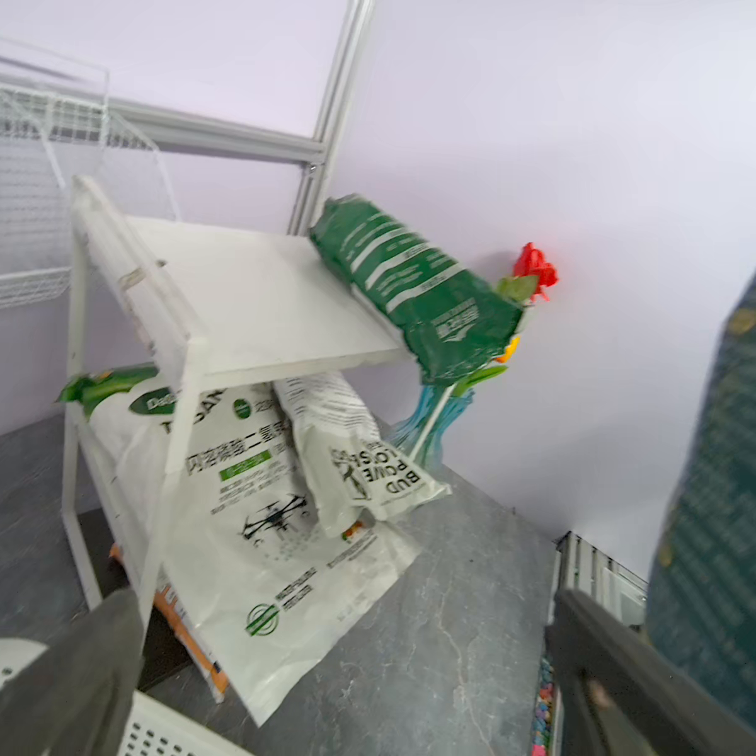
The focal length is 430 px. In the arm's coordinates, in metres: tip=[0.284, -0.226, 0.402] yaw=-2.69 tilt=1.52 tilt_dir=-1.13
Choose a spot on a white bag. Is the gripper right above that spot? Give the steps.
White bag: at (358, 474)
Going straight down, the gripper lands: below the picture
Error right in the picture ~ 0.073 m
Error up in the picture ~ 0.248 m
Picture right, in the arm's axes = (cos(yaw), sin(yaw)) = (cos(-2.69), sin(-2.69)) = (-0.900, -0.436)
Picture up, in the arm's axes = (-sin(yaw), cos(yaw)) = (0.436, -0.900)
Move = error right * picture right + error up * picture up = 0.073 * (-0.900, -0.436) + 0.248 * (0.436, -0.900) = (0.042, -0.255) m
Target = tip + move = (0.284, -0.226) + (0.042, -0.255) = (0.326, -0.481) m
Distance to move = sqrt(0.042**2 + (-0.255)**2) = 0.258 m
Lined up (within 0.02 m)? 0.258 >= 0.02, so no
